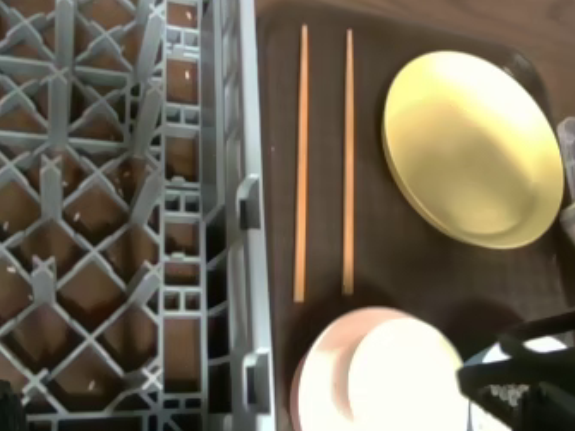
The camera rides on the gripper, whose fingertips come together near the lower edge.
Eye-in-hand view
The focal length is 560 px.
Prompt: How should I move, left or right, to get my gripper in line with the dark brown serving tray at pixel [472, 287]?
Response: Looks like right.

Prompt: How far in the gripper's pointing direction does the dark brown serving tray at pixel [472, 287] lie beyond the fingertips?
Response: Approximately 31.2 centimetres.

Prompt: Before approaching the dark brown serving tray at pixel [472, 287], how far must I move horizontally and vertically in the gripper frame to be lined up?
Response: Go 17.2 centimetres right and 17.9 centimetres down.

